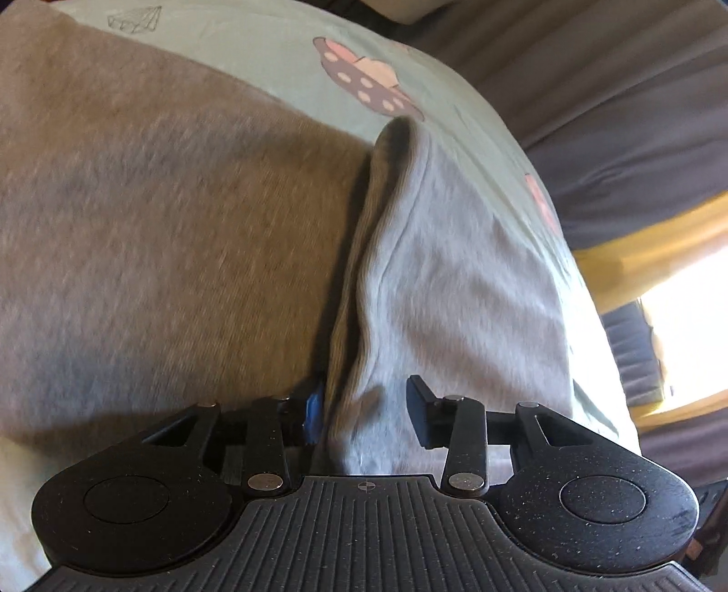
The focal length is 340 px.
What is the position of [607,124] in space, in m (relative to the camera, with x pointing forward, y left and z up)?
(0.858, -0.874, 0.648)

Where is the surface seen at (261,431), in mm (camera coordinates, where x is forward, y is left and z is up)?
(82, 26, -32)

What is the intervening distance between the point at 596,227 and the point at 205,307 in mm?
1318

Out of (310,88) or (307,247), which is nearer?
(307,247)

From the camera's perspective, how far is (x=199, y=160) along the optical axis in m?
0.15

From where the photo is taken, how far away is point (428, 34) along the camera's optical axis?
1233mm

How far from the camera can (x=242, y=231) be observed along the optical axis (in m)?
0.16

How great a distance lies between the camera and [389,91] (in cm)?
34.5

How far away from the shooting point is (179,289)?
13.3 centimetres

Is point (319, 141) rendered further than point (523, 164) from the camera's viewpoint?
No

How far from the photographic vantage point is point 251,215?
161mm

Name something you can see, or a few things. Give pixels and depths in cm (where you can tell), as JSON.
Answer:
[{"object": "grey pants", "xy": [182, 219], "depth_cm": 14.0}, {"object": "pale green bedsheet", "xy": [282, 59], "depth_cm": 24.8}, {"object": "ridge", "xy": [387, 219]}]

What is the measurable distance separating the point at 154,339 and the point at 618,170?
1353 millimetres

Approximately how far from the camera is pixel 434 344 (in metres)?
0.17

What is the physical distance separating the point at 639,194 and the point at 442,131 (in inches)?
40.24

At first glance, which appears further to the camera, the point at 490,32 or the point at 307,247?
the point at 490,32

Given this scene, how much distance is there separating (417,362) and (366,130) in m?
0.22

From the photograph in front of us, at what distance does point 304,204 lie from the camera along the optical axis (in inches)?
7.02
